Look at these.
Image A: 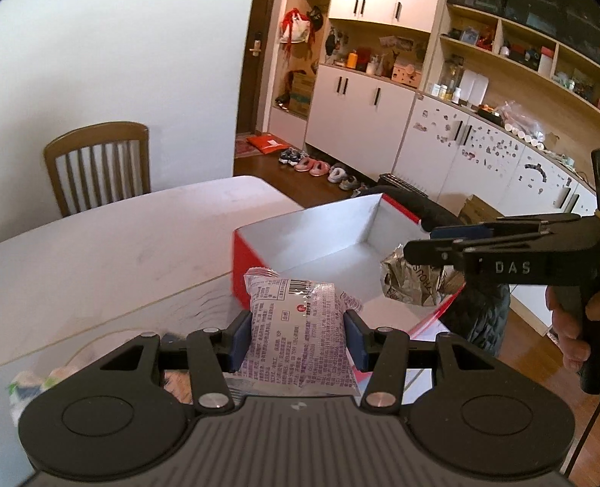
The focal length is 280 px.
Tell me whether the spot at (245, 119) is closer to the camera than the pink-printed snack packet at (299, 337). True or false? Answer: False.
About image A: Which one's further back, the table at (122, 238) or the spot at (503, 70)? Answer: I think the spot at (503, 70).
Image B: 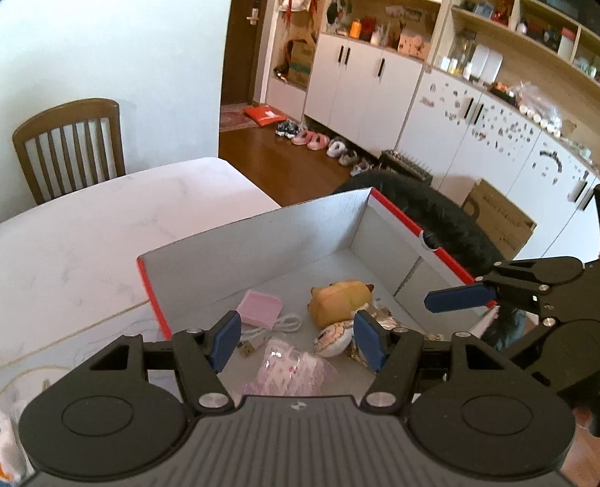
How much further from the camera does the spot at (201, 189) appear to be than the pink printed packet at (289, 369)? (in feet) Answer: The gap is 0.8 feet.
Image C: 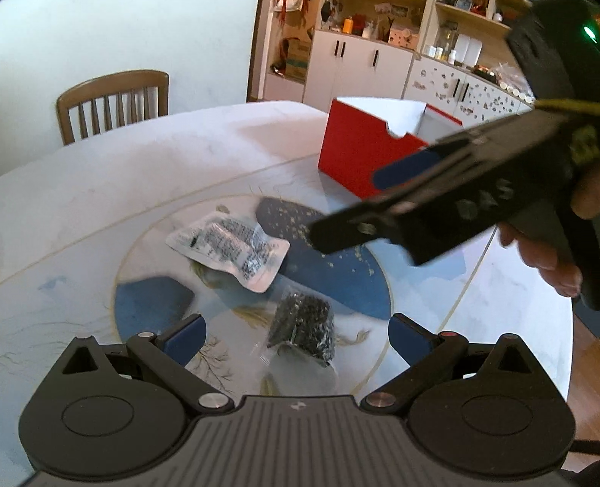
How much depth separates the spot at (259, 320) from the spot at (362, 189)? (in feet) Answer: The spot at (362, 189) sits 0.5 feet further back.
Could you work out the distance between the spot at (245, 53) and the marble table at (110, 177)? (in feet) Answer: approx 3.7 feet
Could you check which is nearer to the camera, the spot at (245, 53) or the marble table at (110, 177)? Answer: That would be the marble table at (110, 177).
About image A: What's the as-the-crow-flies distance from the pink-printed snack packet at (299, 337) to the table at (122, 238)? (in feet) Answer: roughly 1.4 feet
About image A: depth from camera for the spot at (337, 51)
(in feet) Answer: Looks like 7.2 feet.
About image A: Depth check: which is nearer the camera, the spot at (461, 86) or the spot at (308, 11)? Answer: Closer: the spot at (461, 86)
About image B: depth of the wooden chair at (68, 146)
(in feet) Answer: It's roughly 2.5 feet from the lens.
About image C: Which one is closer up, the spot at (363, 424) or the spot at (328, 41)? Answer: The spot at (363, 424), I think.
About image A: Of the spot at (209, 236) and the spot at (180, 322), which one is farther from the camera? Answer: Probably the spot at (209, 236).
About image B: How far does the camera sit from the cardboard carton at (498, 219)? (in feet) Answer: 4.2 feet.
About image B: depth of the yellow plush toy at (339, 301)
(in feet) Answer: Around 1.0 feet.
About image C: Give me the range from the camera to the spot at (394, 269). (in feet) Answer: The depth is 0.9 feet.
